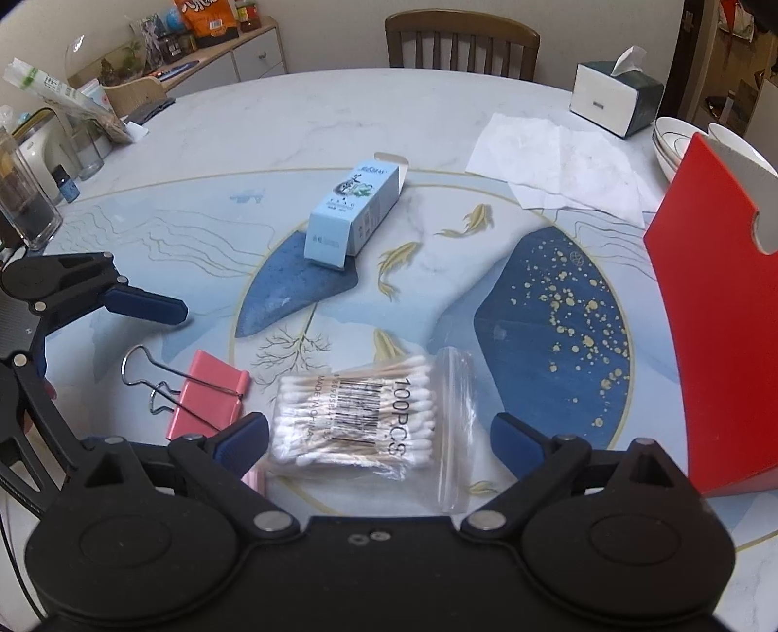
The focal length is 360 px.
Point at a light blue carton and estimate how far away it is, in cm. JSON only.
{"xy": [341, 224], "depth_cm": 20.8}
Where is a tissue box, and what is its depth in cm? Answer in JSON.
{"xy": [622, 104], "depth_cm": 28.8}
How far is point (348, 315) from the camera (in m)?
0.209
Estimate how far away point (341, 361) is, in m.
0.193
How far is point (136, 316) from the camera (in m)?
0.186
